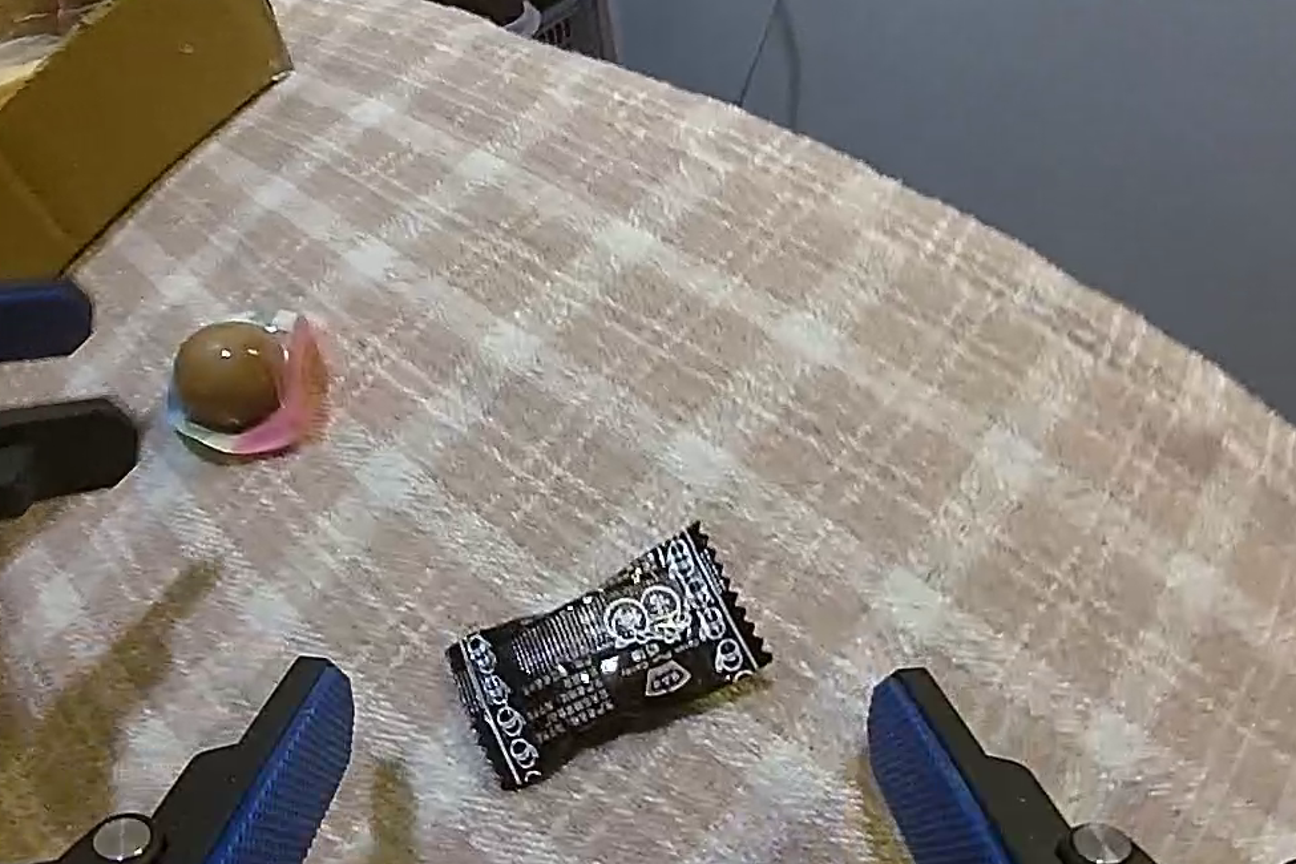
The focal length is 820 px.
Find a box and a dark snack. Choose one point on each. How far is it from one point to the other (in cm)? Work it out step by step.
Box: at (186, 44), depth ≈ 20.6 cm
Dark snack: at (659, 638), depth ≈ 13.5 cm
Difference in the image plane ≈ 21.0 cm
Depth difference = 20.6 - 13.5 = 7.1 cm
Total distance = √(difference in the image plane² + depth difference²) = √(21.0² + 7.1²) = 22.2 cm
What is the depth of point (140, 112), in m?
0.206
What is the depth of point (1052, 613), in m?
0.135
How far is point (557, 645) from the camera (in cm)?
13.6
